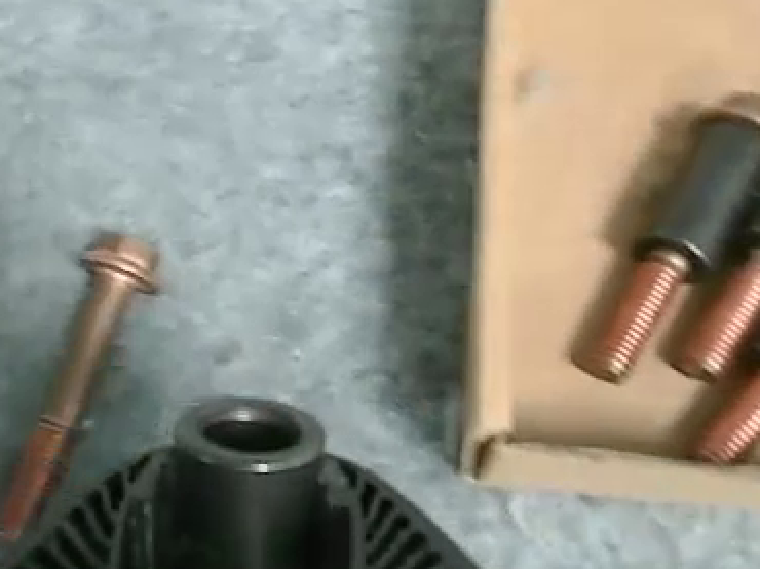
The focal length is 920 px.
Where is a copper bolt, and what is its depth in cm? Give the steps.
Location: (118, 261)
Edge pixels: (44, 499), (132, 236)
Apparent span = √((132 - 44)² + (499 - 236)²) = 277 px
True span ≈ 6.3 cm
Depth = focal length × true span / apparent span = 920 × 6.3 / 277 = 20.9 cm
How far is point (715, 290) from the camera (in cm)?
21.2
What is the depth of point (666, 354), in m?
0.209
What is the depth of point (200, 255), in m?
0.230
